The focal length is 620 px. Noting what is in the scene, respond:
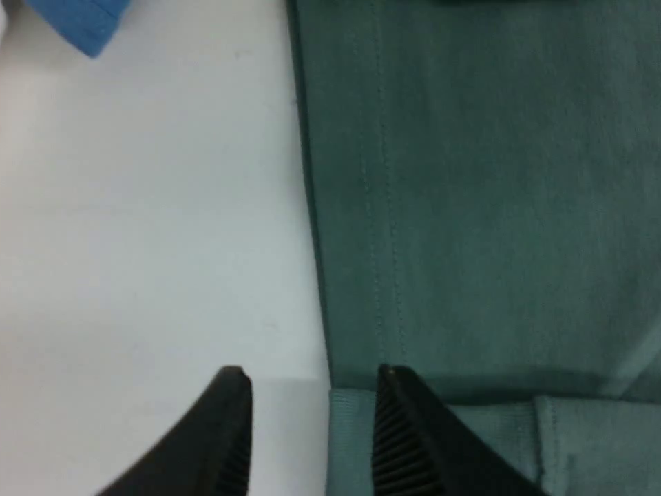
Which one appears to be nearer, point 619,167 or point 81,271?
point 619,167

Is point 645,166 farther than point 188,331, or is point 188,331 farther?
point 188,331

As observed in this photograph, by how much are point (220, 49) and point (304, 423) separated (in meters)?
0.113

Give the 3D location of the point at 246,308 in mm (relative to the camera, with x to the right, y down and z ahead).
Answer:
(-25, 18, 186)

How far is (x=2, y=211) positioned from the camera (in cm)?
20.4

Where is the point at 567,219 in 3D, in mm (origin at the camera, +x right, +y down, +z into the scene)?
(60, -7, 163)

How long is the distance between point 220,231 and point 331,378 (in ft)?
0.181

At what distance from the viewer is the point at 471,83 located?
0.166 m

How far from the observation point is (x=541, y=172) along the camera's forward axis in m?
0.164

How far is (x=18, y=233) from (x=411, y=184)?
13.0 centimetres

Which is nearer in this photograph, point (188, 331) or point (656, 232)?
point (656, 232)

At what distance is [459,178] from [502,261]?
25 millimetres

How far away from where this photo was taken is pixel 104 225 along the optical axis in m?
0.196

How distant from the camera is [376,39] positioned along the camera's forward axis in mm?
170

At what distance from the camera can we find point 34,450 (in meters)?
0.207

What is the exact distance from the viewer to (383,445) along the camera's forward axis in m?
0.107

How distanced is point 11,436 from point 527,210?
18.2 centimetres

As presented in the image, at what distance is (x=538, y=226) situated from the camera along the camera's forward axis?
16.5cm

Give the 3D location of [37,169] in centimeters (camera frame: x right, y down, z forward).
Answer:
(-9.6, -2.6, 20.0)

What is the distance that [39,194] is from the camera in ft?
0.658

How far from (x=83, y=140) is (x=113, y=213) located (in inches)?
0.99
